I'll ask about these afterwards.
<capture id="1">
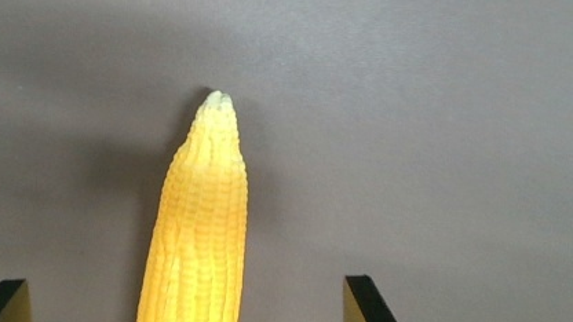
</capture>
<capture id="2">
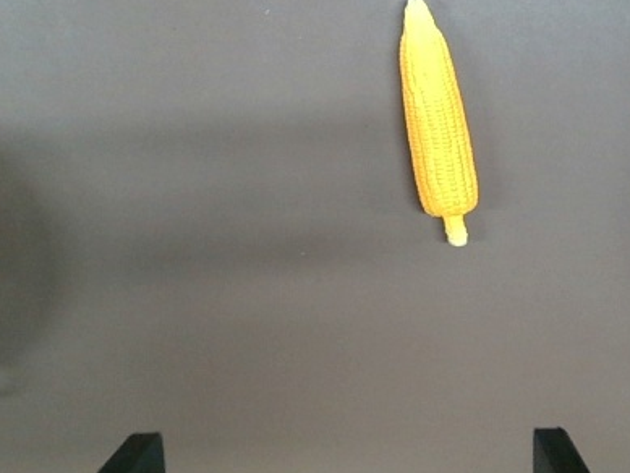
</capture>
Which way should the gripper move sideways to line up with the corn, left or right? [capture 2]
right

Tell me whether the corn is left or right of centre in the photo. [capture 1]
left

